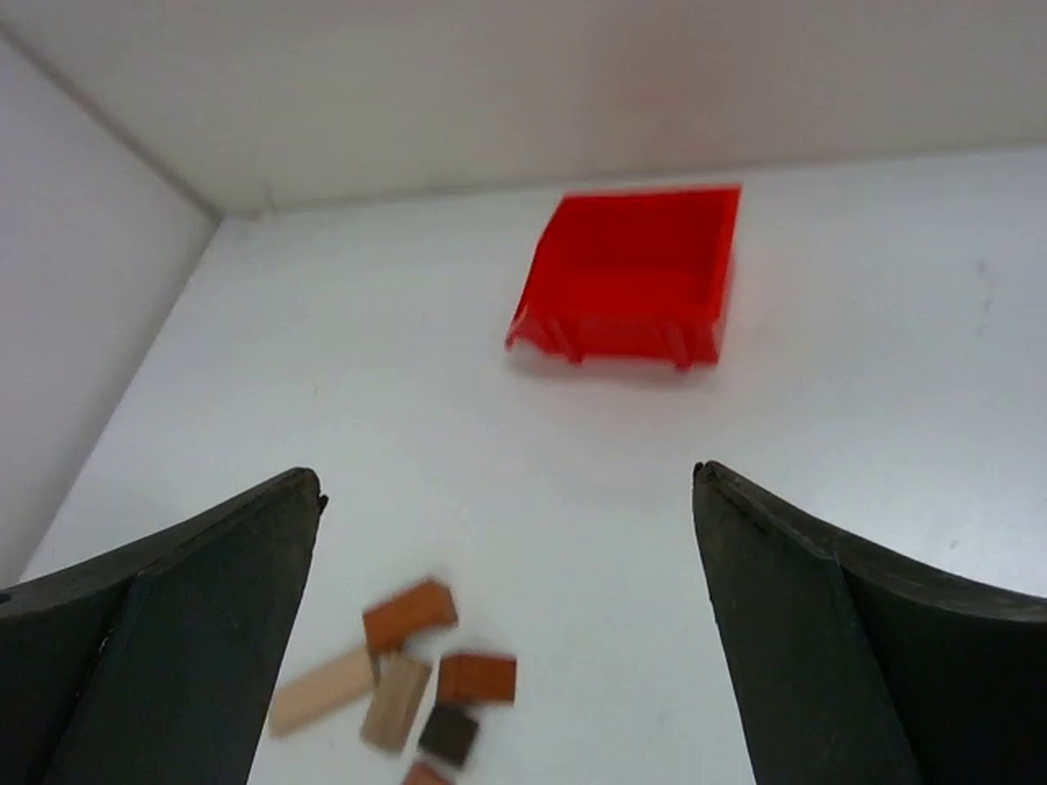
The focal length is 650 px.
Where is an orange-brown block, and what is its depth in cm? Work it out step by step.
Position in the image: (419, 609)
Edges: (367, 632), (452, 597)
Size in the image = sqrt((452 - 367)^2 + (632 - 597)^2) = 92 px
Physical size ≈ 6.4 cm
Distance from the camera = focal length * physical size / size in the image = 650 * 6.4 / 92 = 45.2 cm
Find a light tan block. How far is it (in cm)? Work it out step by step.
Position in the image: (332, 686)
Edges: (309, 672), (329, 711)
Size in the image = sqrt((329 - 309)^2 + (711 - 672)^2) = 44 px
Physical size ≈ 3.2 cm
Distance from the camera = focal length * physical size / size in the image = 650 * 3.2 / 44 = 47.3 cm
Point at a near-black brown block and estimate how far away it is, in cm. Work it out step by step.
Position in the image: (449, 735)
Edges: (428, 723), (472, 745)
Size in the image = sqrt((472 - 428)^2 + (745 - 723)^2) = 49 px
Physical size ≈ 3.3 cm
Distance from the camera = focal length * physical size / size in the image = 650 * 3.3 / 49 = 43.8 cm
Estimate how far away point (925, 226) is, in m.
0.487
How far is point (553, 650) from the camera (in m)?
0.431
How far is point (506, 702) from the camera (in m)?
0.422
